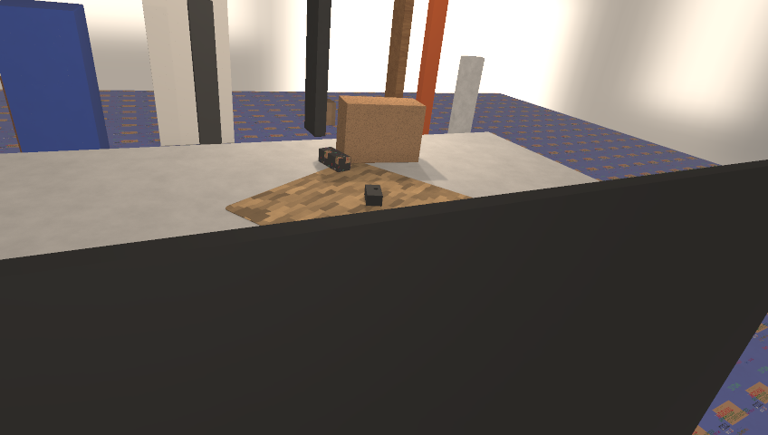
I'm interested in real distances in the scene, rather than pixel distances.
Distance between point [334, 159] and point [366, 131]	0.12 m
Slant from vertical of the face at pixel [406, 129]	0 degrees
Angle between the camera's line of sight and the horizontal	26 degrees
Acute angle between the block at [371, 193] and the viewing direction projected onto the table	9 degrees
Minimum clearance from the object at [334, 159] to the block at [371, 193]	0.14 m
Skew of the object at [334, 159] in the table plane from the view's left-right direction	49 degrees
